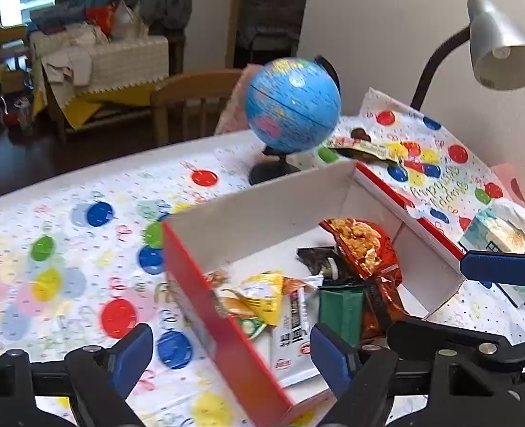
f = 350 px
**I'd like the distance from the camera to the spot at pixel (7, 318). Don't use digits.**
thirty-two centimetres

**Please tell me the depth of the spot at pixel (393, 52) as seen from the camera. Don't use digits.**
ninety centimetres

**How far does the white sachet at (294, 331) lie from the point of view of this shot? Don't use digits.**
thirty-three centimetres

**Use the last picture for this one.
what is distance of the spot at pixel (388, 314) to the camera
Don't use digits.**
thirty-five centimetres

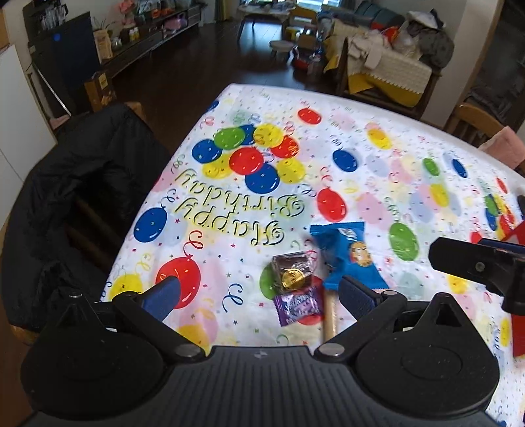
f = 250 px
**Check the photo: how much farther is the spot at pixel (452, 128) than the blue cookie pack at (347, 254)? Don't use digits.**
forty-four centimetres

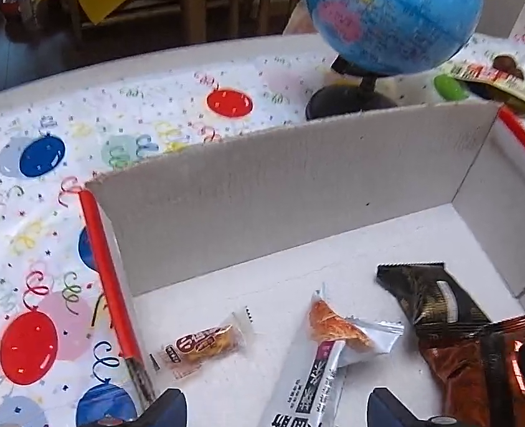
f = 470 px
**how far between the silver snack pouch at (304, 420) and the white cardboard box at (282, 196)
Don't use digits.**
thirteen centimetres

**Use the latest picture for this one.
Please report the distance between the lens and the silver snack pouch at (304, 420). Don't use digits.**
twenty-one centimetres

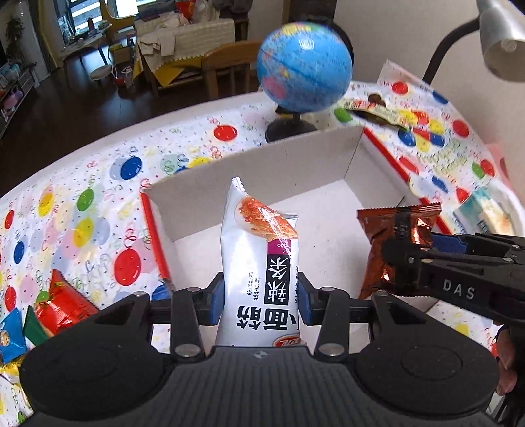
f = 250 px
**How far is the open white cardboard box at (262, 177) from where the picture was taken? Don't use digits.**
twenty-nine centimetres

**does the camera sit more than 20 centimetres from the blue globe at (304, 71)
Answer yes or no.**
yes

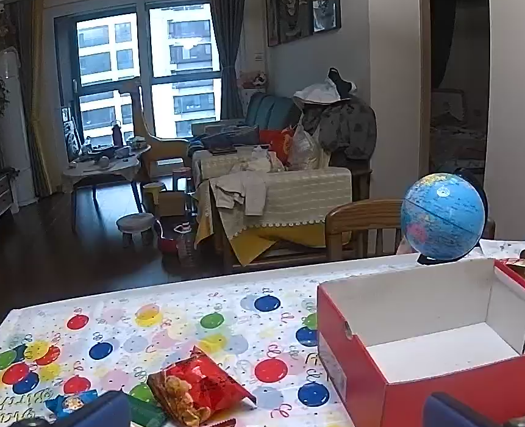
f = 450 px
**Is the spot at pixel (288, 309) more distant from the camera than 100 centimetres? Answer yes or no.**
no

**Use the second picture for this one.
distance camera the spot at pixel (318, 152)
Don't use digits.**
thirty-three centimetres

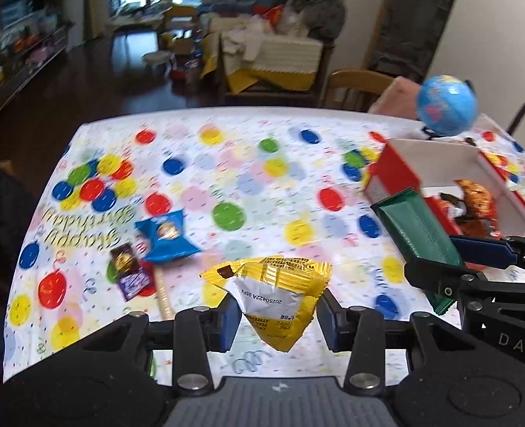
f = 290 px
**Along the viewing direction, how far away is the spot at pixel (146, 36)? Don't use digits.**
three hundred thirty-five centimetres

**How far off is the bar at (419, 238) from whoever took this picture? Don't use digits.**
seventeen centimetres

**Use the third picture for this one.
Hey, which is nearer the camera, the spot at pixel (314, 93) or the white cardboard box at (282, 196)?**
the white cardboard box at (282, 196)

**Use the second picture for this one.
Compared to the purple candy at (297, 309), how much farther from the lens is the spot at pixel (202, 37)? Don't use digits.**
two hundred forty-six centimetres

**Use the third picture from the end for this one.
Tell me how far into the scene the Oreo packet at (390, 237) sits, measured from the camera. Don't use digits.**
eighteen centimetres

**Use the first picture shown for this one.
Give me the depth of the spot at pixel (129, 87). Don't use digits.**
one hundred eighty centimetres

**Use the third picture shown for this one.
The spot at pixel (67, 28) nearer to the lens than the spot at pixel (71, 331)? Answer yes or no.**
no

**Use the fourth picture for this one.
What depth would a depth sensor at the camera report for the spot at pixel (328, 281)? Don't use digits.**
twenty-nine centimetres

